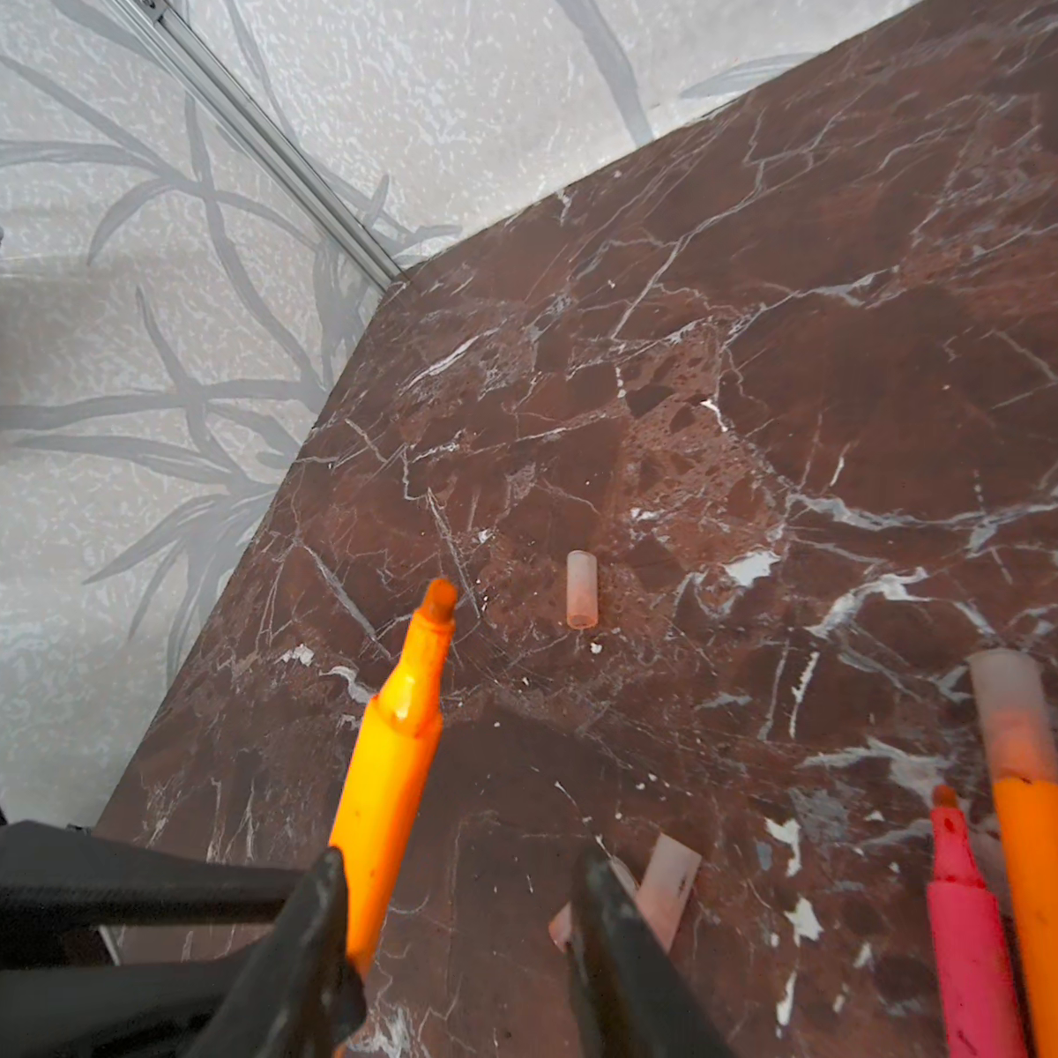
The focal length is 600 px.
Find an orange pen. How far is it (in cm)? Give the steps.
Position in the image: (404, 714)
Endpoints: (350, 762), (424, 784)
Size in pixels = √((424 - 350)² + (784 - 762)²) = 77 px
Actual size ≈ 1.5 cm
Distance from the camera = focal length × actual size / size in pixels = 600 × 1.5 / 77 = 11.7 cm
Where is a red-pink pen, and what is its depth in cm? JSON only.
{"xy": [974, 967], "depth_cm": 15.3}
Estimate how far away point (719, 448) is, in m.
0.302
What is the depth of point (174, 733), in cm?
56.3
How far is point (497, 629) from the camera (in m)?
0.345
